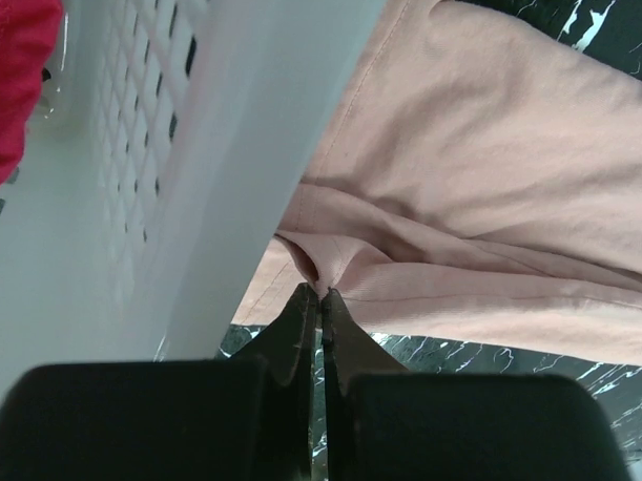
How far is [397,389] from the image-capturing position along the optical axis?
0.107 feet

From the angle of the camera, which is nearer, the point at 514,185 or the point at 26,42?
the point at 26,42

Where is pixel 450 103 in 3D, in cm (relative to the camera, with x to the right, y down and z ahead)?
(5.1, -5.4, 16.2)

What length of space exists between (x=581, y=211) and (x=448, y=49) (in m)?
0.14

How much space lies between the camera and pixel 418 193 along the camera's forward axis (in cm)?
18.9

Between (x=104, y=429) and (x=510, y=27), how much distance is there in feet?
0.56

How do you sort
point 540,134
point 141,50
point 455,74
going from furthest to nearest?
point 540,134 → point 455,74 → point 141,50

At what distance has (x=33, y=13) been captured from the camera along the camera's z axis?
10.4cm

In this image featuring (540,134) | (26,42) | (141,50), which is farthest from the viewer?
(540,134)

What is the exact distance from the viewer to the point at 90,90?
124 millimetres

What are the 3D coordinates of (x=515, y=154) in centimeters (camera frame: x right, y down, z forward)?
(9.0, -4.0, 18.8)

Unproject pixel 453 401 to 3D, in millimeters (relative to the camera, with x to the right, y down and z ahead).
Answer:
(10, 13, 32)

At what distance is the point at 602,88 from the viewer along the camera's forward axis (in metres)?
0.17

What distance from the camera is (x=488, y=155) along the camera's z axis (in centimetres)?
18.5

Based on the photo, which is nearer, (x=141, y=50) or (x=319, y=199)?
(x=141, y=50)

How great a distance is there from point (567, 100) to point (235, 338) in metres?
0.21

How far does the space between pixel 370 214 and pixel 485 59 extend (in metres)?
0.08

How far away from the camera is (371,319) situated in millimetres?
225

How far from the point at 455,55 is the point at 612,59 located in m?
0.08

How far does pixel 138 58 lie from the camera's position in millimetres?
82

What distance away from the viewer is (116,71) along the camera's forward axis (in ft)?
0.33

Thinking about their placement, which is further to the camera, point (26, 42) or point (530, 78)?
point (530, 78)

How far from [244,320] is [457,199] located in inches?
4.82
